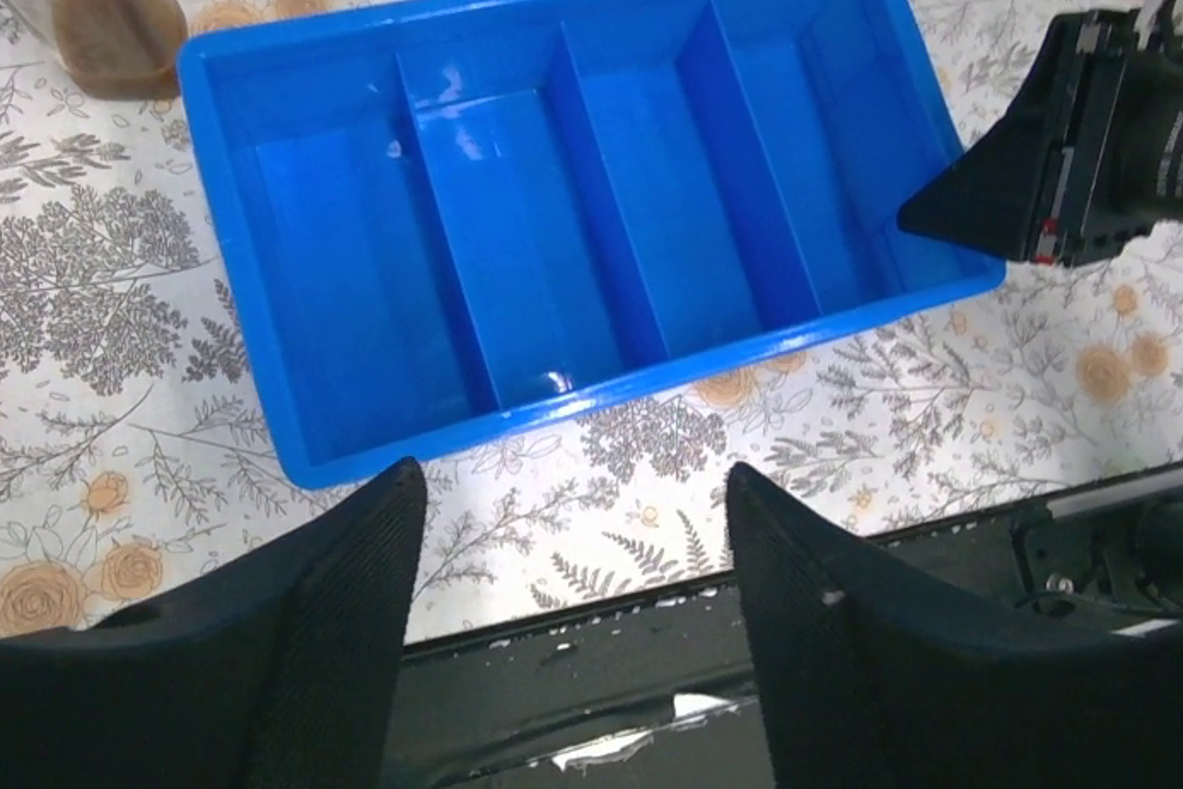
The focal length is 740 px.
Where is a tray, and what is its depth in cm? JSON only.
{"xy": [562, 178], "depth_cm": 41.3}
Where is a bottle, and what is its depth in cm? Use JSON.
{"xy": [104, 12], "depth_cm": 36.1}
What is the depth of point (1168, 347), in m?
0.48
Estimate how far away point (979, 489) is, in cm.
44.0
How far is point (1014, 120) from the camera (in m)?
0.32
